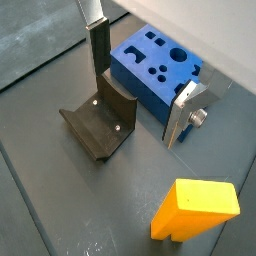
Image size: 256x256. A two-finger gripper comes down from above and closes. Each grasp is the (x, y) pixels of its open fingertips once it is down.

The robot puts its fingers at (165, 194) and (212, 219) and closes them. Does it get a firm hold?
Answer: No

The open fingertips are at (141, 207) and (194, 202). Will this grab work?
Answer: No

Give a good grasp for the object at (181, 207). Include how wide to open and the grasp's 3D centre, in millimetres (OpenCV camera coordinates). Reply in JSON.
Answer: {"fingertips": [[188, 174], [197, 246]], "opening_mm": 53, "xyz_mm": [69, 61, 158]}

